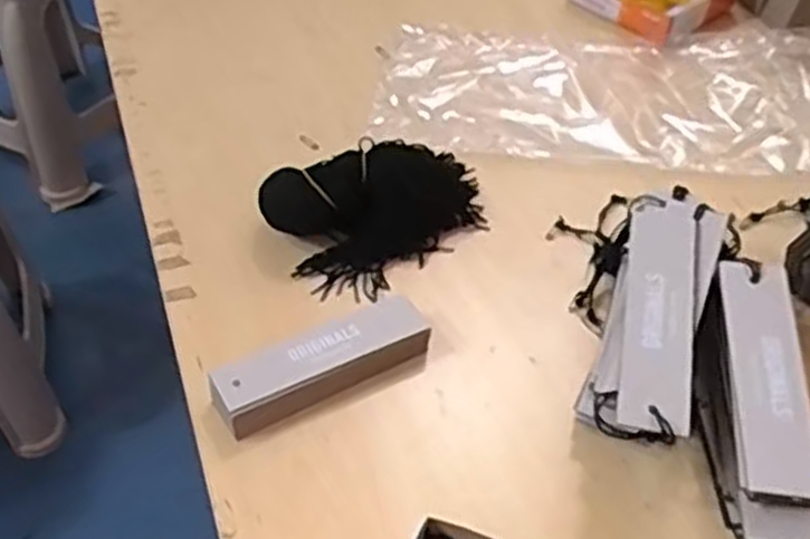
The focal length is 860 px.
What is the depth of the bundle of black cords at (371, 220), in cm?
56.8
